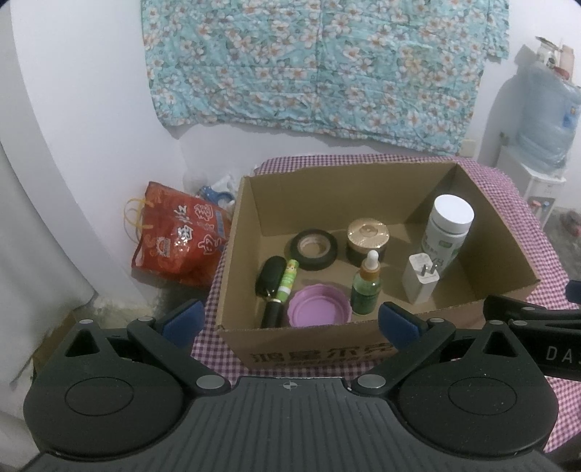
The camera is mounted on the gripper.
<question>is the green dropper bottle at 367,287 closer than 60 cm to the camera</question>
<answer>Yes</answer>
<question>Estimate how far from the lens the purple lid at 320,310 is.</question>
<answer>About 29.7 cm</answer>
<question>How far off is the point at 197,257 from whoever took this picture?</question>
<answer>About 73.0 cm</answer>
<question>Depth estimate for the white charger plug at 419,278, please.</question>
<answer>About 26.7 cm</answer>
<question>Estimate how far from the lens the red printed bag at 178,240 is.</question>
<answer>About 69.3 cm</answer>
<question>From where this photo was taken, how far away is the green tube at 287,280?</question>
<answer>About 32.1 cm</answer>
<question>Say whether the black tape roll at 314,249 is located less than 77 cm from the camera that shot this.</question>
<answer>Yes</answer>
